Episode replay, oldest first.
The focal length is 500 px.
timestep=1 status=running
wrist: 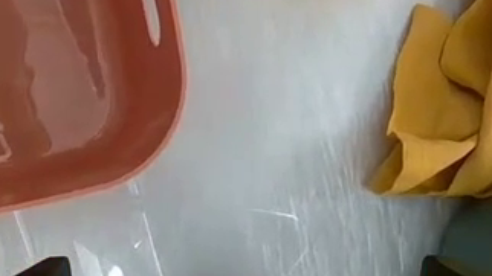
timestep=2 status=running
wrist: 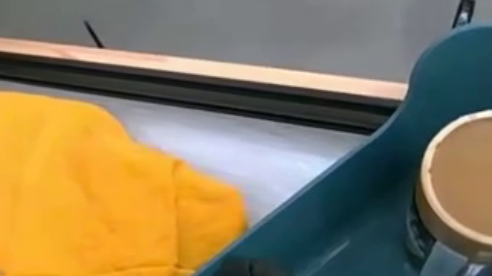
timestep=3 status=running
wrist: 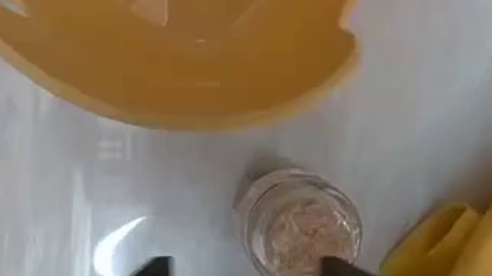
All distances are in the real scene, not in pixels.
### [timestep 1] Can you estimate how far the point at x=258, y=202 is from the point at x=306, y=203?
36 mm

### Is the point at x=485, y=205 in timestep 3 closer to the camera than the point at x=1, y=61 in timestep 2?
yes

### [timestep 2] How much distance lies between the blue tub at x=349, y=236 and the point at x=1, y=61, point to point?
339 mm

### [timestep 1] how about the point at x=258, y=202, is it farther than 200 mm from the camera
yes

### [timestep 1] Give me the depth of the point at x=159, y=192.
334 mm

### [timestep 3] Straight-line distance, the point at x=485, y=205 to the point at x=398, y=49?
80 mm

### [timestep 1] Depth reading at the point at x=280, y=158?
361 mm

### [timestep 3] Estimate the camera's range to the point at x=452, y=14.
222 mm

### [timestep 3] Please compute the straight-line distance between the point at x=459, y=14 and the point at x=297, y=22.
72 mm

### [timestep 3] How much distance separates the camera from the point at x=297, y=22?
205 mm

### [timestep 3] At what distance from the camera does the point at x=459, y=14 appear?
222 mm

